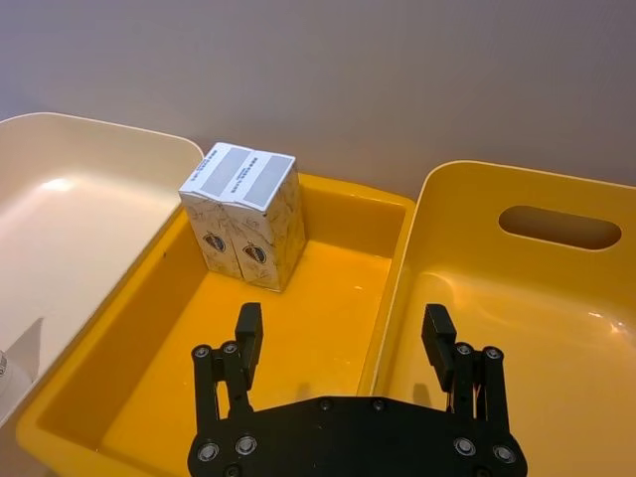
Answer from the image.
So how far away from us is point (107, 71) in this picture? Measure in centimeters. 33.6cm
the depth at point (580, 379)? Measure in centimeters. 28.2cm
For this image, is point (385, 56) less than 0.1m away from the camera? nope
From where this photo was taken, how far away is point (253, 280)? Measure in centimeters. 33.3cm
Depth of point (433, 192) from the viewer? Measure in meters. 0.274m
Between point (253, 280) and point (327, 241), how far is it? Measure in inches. 3.1in
